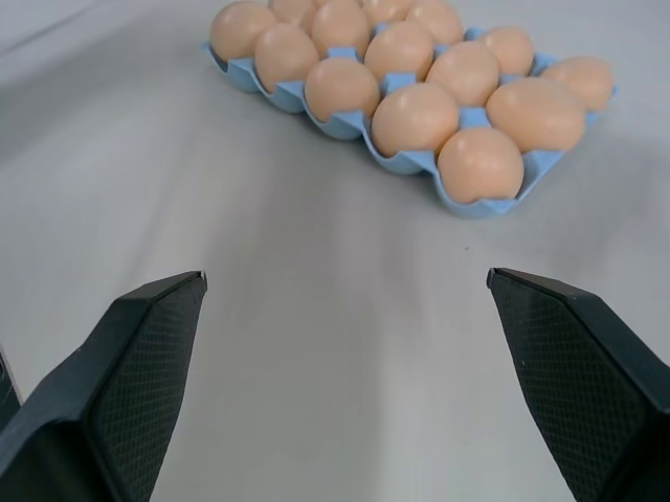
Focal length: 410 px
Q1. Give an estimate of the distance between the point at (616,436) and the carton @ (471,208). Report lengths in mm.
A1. 148 mm

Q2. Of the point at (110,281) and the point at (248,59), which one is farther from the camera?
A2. the point at (248,59)

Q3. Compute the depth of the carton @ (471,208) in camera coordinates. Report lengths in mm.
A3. 197 mm

